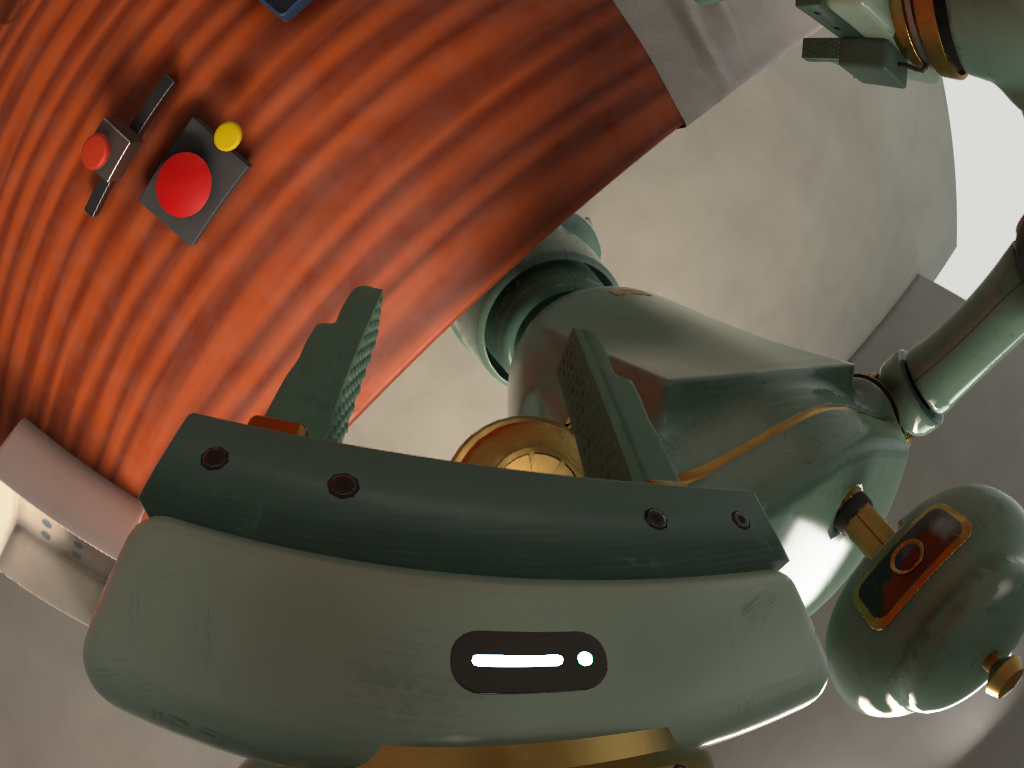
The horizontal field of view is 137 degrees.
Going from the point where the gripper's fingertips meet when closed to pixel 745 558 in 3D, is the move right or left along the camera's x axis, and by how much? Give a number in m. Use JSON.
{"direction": "right", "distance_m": 0.055}

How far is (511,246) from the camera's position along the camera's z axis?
1.596 ft

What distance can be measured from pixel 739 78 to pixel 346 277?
1.897 feet

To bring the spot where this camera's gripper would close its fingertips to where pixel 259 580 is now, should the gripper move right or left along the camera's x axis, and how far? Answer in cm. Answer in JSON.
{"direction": "left", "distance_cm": 1.6}

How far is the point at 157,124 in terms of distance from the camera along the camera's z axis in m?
0.286

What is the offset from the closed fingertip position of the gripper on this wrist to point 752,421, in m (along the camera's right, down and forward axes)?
(0.190, 0.046, 0.129)

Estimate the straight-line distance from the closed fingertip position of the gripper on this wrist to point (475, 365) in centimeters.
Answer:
130.0

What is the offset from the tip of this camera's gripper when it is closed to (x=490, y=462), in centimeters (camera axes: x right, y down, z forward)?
(0.1, 6.2, 8.4)

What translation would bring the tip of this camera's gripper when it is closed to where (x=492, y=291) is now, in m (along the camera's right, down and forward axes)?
(-0.021, -0.146, 0.602)

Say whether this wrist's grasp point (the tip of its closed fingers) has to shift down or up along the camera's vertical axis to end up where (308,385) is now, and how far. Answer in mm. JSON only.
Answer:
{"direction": "down", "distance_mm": 19}

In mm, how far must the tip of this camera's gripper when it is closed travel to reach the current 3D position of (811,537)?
280

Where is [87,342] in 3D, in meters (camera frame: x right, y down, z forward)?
(-0.565, -0.055, 0.369)

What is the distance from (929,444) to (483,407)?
2.379 meters

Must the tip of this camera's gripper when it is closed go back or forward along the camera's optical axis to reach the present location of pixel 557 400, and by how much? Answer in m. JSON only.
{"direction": "forward", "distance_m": 0.210}

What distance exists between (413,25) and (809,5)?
365 millimetres

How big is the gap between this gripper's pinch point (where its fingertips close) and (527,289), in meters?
0.599

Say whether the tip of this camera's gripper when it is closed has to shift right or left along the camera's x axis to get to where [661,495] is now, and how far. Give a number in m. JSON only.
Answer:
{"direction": "right", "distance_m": 0.040}

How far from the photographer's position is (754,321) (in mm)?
1706

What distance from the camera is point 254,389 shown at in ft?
1.595

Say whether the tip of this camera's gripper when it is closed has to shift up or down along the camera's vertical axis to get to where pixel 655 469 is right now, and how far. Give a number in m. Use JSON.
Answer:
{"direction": "down", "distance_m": 0.039}
